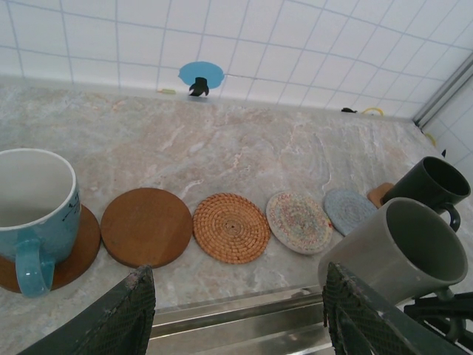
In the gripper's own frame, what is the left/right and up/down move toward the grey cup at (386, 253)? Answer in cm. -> Aligning the claw with the grey cup at (386, 253) in gripper coordinates takes 11.9 centimetres to the right and 8.5 centimetres down.
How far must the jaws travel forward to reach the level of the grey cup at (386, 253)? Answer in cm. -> Approximately 10.7 centimetres.
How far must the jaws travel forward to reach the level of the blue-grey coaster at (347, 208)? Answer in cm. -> Approximately 32.9 centimetres.
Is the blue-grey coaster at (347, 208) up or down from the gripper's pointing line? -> You'd move down.
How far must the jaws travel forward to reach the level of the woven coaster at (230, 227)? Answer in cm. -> Approximately 24.8 centimetres.
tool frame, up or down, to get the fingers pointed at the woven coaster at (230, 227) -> The gripper should go down.
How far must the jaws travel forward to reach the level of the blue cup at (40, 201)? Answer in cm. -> Approximately 17.4 centimetres.
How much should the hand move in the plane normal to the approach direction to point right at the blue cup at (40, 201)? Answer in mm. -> Move the gripper 198 millimetres to the left and 79 millimetres down.
